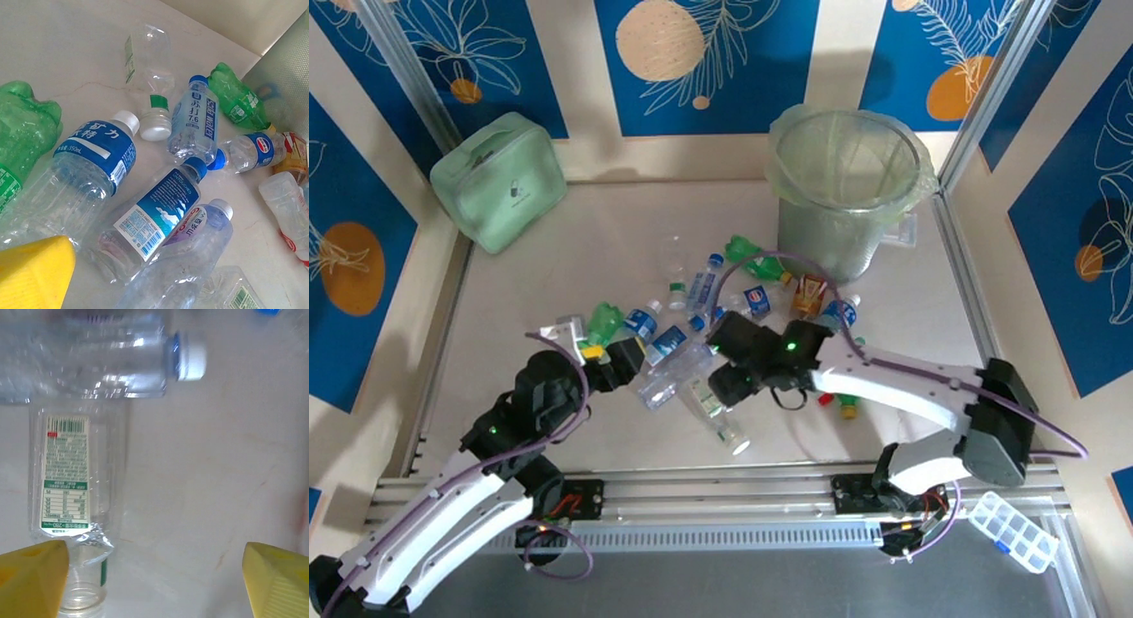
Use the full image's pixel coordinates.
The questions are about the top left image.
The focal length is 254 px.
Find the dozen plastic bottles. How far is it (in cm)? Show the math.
Pixel: (92, 167)
Opposite edges: (46, 168), (99, 215)
Size in the image = sqrt((99 - 46)^2 + (215 - 168)^2) = 71 px
True size: about 5.5 cm
Depth = focal length * true size / size in the image = 254 * 5.5 / 71 = 19.7 cm
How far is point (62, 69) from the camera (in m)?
0.305
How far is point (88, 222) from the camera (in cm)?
19.3
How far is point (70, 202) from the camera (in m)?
0.187
